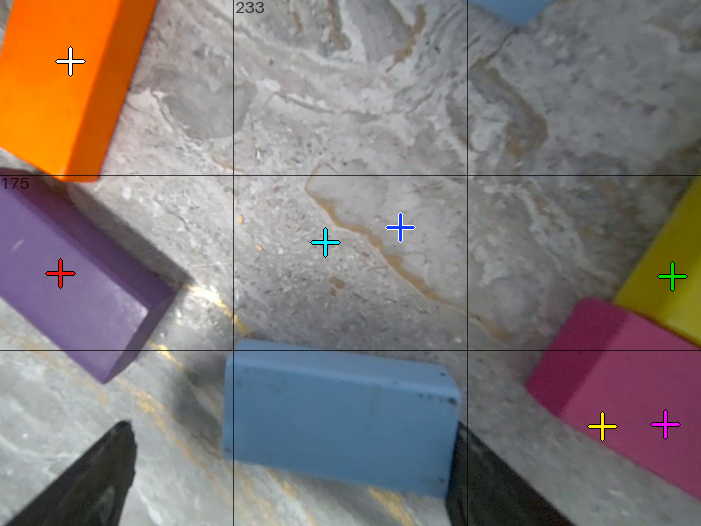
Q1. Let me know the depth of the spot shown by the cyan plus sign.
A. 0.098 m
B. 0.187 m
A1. A

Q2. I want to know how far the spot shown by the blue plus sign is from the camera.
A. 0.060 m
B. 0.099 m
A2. B

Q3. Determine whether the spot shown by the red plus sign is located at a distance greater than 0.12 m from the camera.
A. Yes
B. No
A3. B

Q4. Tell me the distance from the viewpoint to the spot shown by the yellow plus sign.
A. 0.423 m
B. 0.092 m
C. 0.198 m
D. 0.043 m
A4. B

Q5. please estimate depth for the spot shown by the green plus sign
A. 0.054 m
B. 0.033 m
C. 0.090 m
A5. C

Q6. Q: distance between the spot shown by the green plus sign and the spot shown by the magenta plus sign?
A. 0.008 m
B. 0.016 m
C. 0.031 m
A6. C

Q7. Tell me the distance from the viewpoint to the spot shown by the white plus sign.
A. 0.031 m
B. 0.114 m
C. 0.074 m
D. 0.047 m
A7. C

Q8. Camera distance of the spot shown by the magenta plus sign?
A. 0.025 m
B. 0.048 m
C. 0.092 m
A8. C

